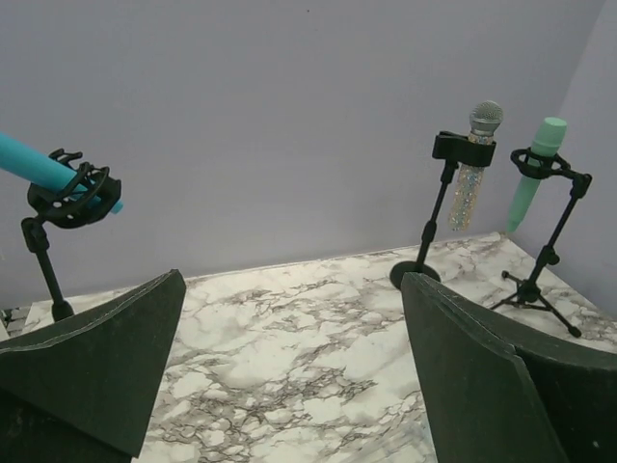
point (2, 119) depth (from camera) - 21.2 inches
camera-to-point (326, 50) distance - 25.1 inches
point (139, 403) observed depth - 4.4 inches
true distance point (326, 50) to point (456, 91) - 11.7 inches
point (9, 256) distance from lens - 25.4 inches
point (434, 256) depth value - 36.2 inches
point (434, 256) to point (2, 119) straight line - 34.1 inches
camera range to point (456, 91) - 30.0 inches
